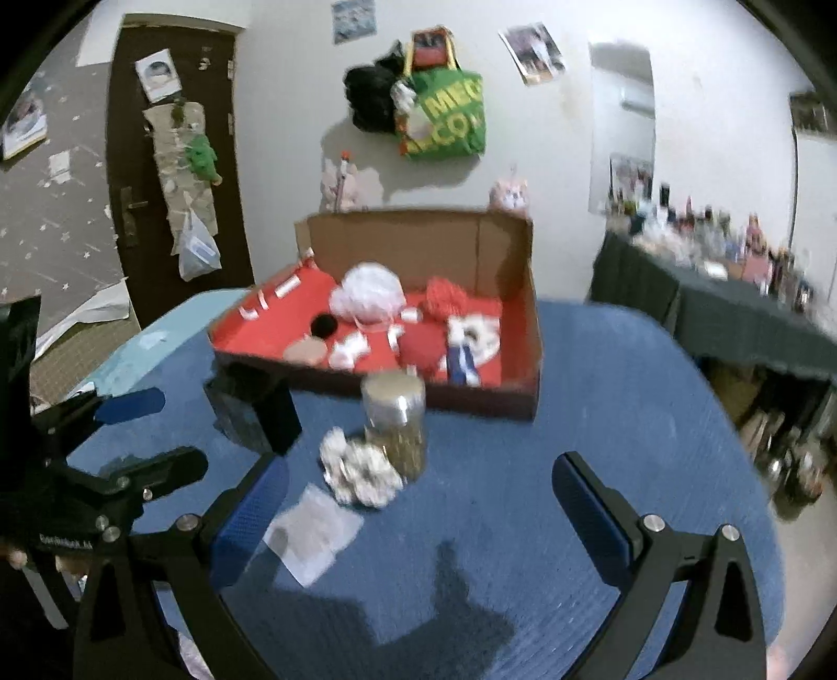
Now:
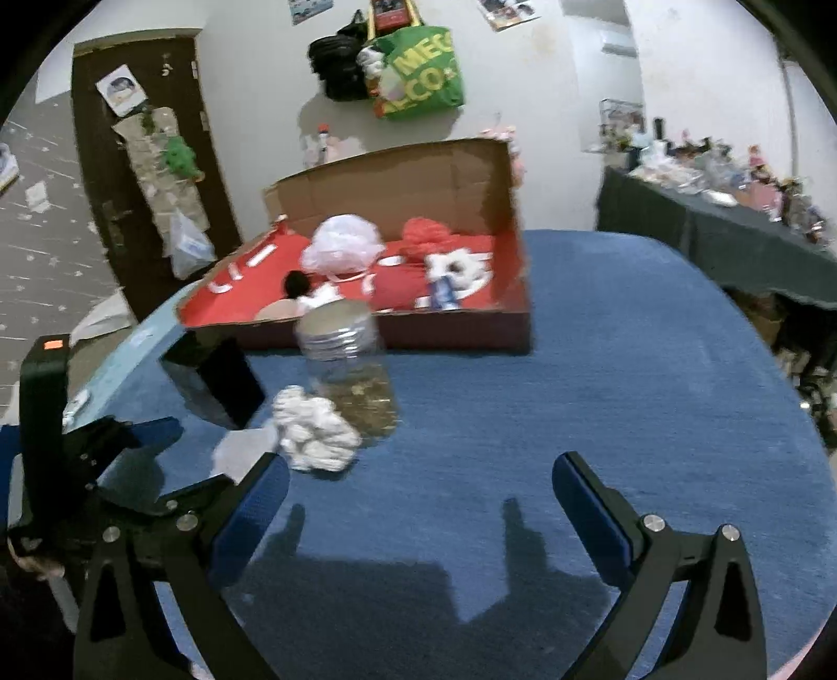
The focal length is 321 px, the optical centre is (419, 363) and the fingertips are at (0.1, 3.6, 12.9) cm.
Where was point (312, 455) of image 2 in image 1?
[360, 492]
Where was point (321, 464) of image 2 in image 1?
[369, 500]
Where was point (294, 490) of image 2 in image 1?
[341, 519]
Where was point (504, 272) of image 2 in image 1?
[514, 344]
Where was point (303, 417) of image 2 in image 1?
[357, 462]
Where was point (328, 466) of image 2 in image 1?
[375, 502]
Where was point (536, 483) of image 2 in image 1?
[539, 528]
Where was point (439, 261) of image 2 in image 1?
[458, 325]
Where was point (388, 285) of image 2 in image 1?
[415, 346]
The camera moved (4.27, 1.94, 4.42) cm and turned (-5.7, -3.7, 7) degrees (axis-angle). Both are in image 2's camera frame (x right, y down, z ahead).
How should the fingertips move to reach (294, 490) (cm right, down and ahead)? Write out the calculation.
In image 1: (341, 519)
Lens distortion: significant, but it mostly cancels in the depth
Without the rotation = (341, 519) rotated by (5.7, 3.7, -7) degrees = (382, 486)
Parallax in x = 382 − 294 = 88 px
Pixels from centre = 382 − 419 = -37 px
Depth = (focal length × move right − pixels from centre × move ahead) ÷ parallax = (321 × 4.27 − (-37) × 4.42) ÷ 88 = (1370.67 − (-163.54)) ÷ 88 = 1534.21 ÷ 88 = 17.4 cm
Right of the camera ≈ -7.6 cm
Down from the camera ≈ 7.7 cm
From the fingertips = (right, down, depth) − fingertips = (-7.6, 7.7, 17.4) − (0.1, 3.6, 12.9) = (-7.7, 4.1, 4.5) cm
Between the fingers? no
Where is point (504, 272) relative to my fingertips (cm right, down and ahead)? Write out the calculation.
In image 1: (514, 344)
Lens distortion: small
Without the rotation = (514, 344) rotated by (5.7, 3.7, -7) degrees = (533, 298)
Parallax in x = 533 − 504 = 29 px
Pixels from centre = 533 − 419 = 114 px
Depth = (focal length × move right − pixels from centre × move ahead) ÷ parallax = (321 × 4.27 − 114 × 4.42) ÷ 29 = (1370.67 − 503.88) ÷ 29 = 866.79 ÷ 29 = 29.9 cm
Right of the camera ≈ 8.4 cm
Down from the camera ≈ -9.0 cm
From the fingertips = (right, down, depth) − fingertips = (8.4, -9.0, 29.9) − (0.1, 3.6, 12.9) = (8.3, -12.6, 17.0) cm
Between the fingers? no
